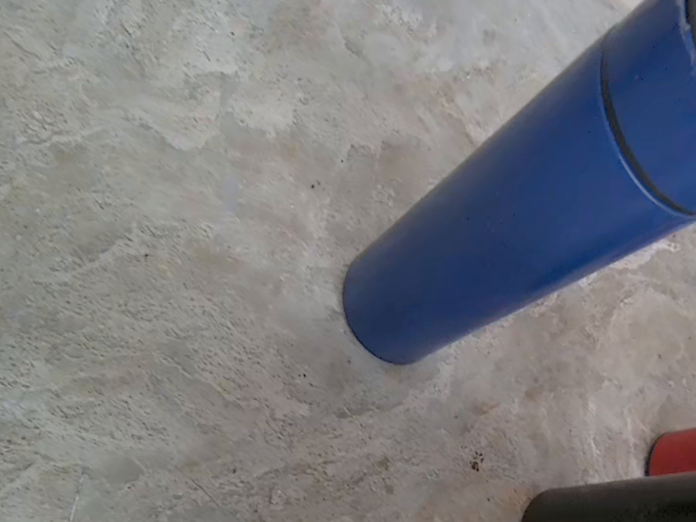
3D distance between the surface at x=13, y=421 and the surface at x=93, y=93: 15 cm
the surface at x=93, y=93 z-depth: 34 cm
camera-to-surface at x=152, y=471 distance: 29 cm
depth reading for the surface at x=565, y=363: 41 cm
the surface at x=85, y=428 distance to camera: 29 cm
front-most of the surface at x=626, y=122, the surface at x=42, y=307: the surface at x=626, y=122
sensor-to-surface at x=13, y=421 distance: 28 cm
